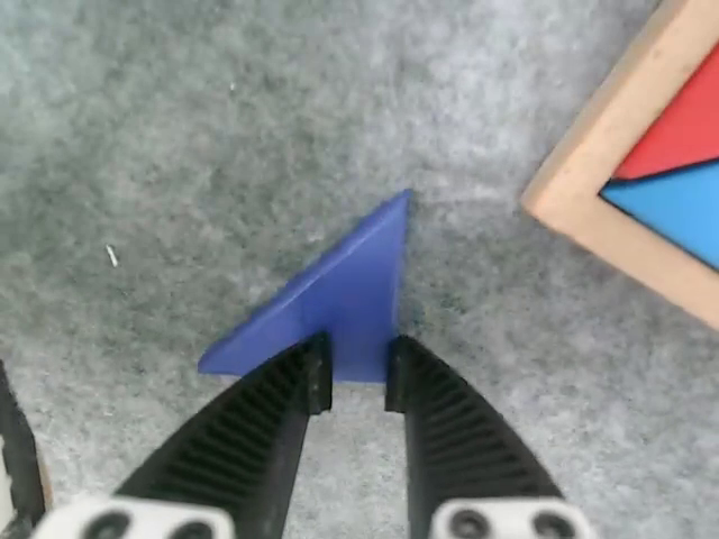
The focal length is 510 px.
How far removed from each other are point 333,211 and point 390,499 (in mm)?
96

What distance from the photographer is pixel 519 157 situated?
119 mm

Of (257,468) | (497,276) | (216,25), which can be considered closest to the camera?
(257,468)

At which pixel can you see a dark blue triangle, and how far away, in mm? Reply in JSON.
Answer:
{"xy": [337, 304], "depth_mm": 133}

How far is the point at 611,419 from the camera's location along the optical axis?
14.6cm

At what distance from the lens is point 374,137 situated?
0.387 ft

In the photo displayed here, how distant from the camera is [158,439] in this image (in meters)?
0.154

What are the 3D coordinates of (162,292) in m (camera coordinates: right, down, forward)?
(-0.050, 0.007, 0.134)

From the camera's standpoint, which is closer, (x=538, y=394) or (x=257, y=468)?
(x=257, y=468)

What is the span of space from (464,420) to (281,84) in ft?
0.263

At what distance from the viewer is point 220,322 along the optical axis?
0.137m

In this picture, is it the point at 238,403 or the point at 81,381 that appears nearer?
the point at 238,403

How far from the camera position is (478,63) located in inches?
4.46

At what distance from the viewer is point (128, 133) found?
0.386 ft

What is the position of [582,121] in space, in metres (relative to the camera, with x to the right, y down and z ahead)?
(0.050, -0.032, 0.113)

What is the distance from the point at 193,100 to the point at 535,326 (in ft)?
0.330

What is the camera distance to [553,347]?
13.7cm

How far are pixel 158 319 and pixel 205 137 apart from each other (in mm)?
52
